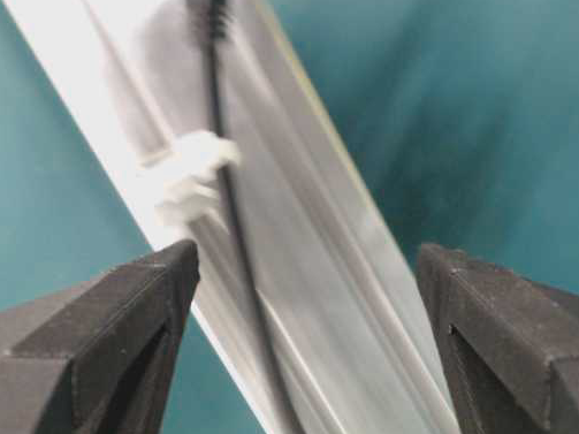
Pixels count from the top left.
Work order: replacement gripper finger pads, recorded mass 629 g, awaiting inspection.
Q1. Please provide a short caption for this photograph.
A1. Gripper above a long grey object

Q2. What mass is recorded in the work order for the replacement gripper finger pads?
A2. The recorded mass is 629 g.

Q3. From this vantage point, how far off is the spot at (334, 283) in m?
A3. 0.219 m.

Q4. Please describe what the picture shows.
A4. The picture shows two dark, ridged gripper fingers on either side of a long, pale grey object with a thin dark strip along it, set against a blue-green surface.

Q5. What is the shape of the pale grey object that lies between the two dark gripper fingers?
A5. It is long, narrow and straight-sided.

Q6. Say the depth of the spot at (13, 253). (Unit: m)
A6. 0.229 m.

